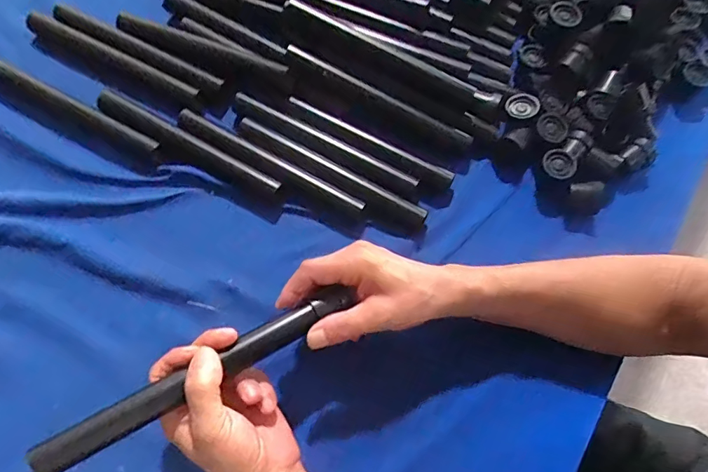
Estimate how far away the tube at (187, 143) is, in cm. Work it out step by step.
Endpoints: (98, 100), (275, 196)
Physical size ≈ 21.3 cm
Apparent size = √((275 - 98)² + (196 - 100)²) = 201 px
Focal length ≈ 460 px
Depth = focal length × physical size / apparent size = 460 × 21.3 / 201 = 48.7 cm
